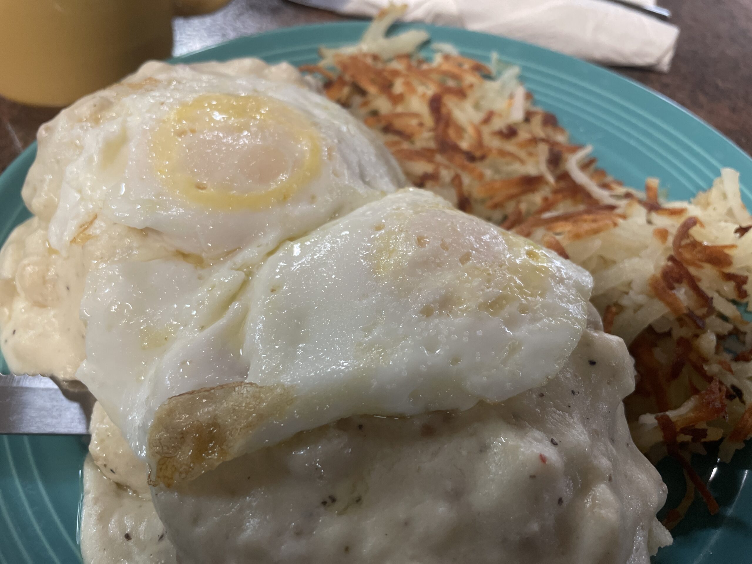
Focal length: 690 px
Report the depth value at the sunny side up egg at <207, 159>. Use cm.
17.8
the camera and the egg yolk at <235, 151> more than 8.9 cm apart?
yes
Say how far the sunny side up egg at <207, 159> is from the fried egg at <325, 332>. Use cm.
5.9
Checking: how far is the fried egg at <325, 332> from my camera right now? Use cm.
15.3
